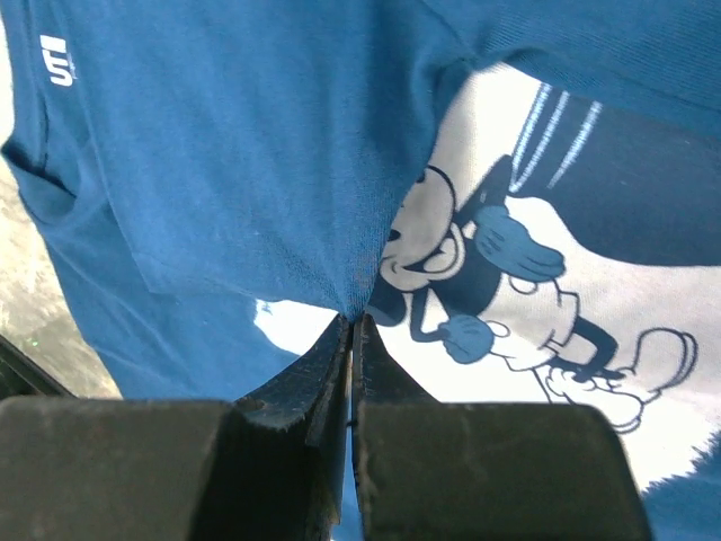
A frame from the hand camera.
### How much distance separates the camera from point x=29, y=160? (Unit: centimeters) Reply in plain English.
The depth of point x=29, y=160 is 26 centimeters.

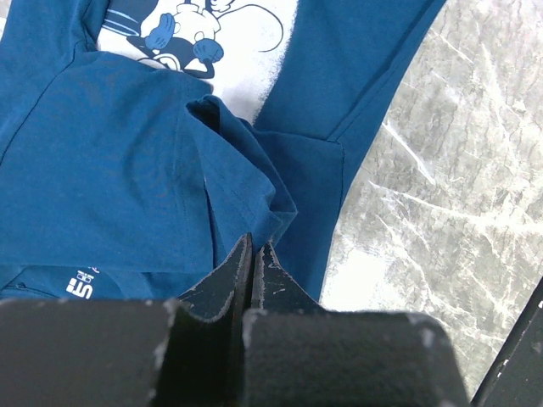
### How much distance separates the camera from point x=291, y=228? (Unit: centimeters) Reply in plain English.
The depth of point x=291, y=228 is 25 centimeters.

